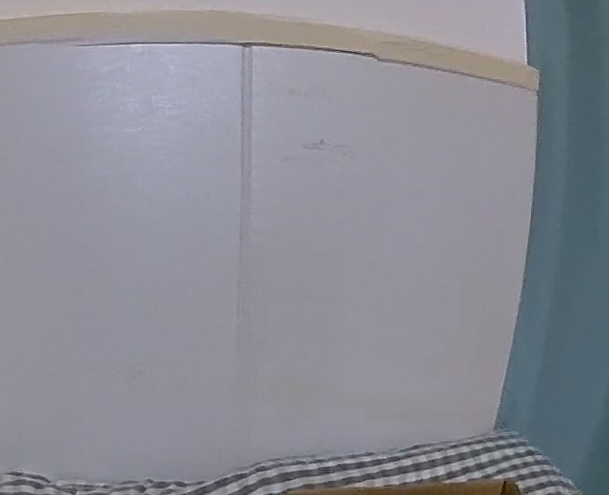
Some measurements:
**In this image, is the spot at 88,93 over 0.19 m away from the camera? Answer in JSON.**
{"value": true}

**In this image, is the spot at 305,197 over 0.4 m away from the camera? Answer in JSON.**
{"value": true}

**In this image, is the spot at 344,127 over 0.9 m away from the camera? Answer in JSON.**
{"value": false}

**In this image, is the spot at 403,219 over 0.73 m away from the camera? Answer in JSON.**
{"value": false}

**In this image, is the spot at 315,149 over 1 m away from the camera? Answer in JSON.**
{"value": false}

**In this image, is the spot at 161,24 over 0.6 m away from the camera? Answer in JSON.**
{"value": false}

